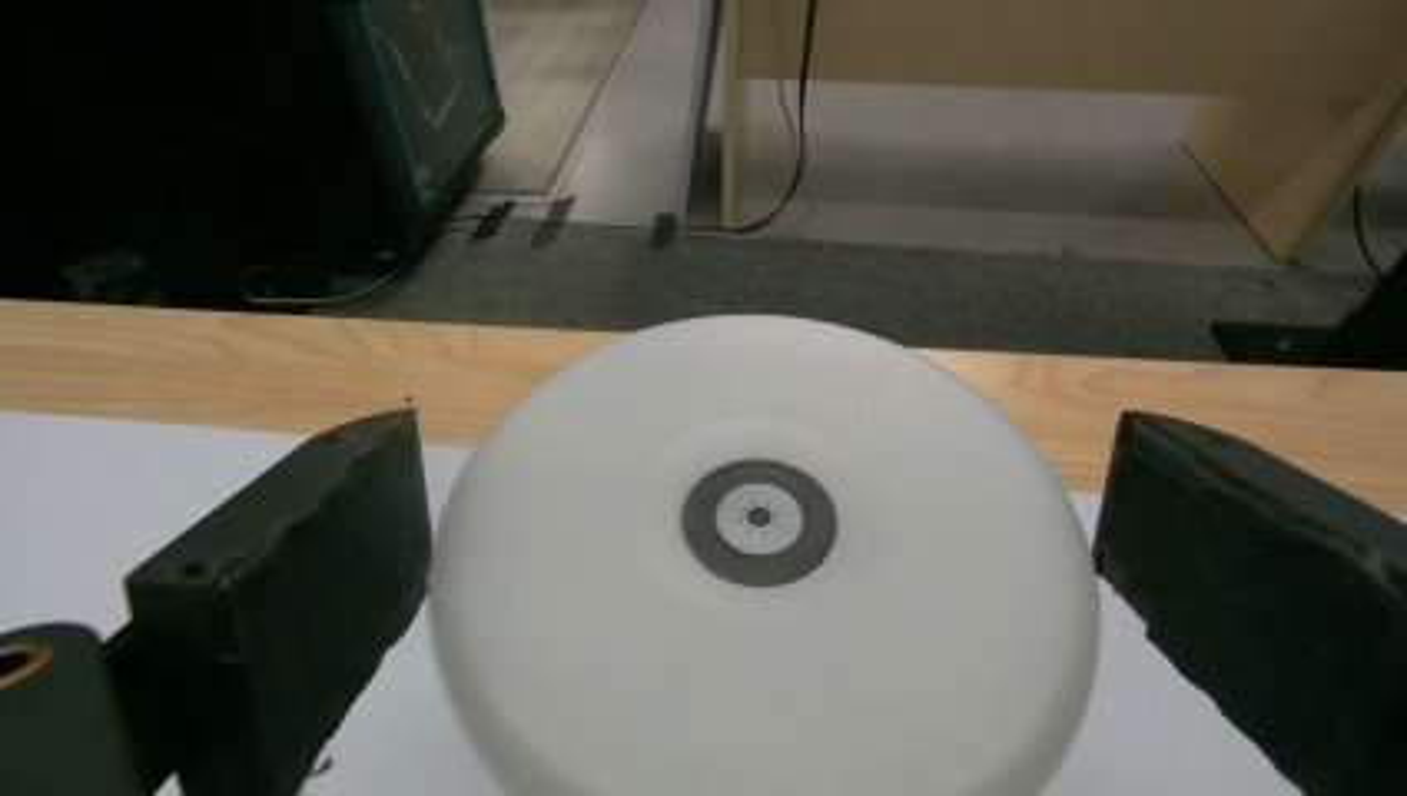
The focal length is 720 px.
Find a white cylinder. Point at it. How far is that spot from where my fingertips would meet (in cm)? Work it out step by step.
Where the fingertips would meet: at (758, 452), depth: about 11.2 cm
White cylinder: at (764, 562), depth: about 8.7 cm
Forward = object depth - fingertip depth = 8.7 - 11.2 = -2.5 cm
Right of the fingertips: about -0.1 cm
Down from the fingertips: about 1.1 cm
Distance = sqrt(forward^2 + right^2 + down^2) = sqrt((-2.5)^2 + (-0.1)^2 + 1.1^2) = 2.7 cm
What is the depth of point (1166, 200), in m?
1.677
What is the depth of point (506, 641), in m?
0.080
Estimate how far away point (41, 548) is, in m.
0.230
